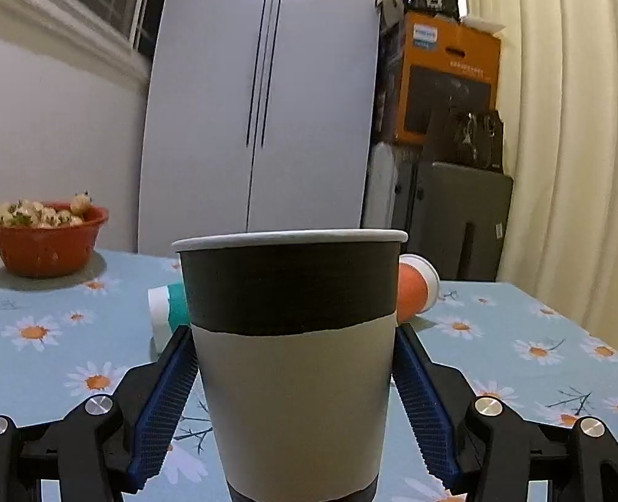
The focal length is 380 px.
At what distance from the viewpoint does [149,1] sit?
132.1 centimetres

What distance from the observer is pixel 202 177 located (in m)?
1.575

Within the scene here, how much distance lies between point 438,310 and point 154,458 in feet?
1.437

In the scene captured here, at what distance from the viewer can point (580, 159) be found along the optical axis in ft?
2.895

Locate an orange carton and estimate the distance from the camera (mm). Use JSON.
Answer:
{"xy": [442, 78], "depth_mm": 1291}

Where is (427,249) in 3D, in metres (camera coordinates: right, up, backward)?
(0.394, 0.002, -1.224)

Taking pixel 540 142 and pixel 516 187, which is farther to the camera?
pixel 516 187

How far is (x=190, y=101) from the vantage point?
4.889 ft

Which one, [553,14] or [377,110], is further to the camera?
[377,110]

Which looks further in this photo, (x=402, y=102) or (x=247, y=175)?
(x=247, y=175)

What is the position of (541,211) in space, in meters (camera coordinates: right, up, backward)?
(0.758, 0.123, -1.063)

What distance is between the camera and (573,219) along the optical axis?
92.1 cm

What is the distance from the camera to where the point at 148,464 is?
0.222ft

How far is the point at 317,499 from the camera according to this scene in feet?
0.309

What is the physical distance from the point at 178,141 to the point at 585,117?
1542 mm

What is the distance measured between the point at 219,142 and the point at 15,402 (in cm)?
149.2

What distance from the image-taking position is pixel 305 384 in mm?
88

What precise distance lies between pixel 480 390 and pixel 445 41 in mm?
1394
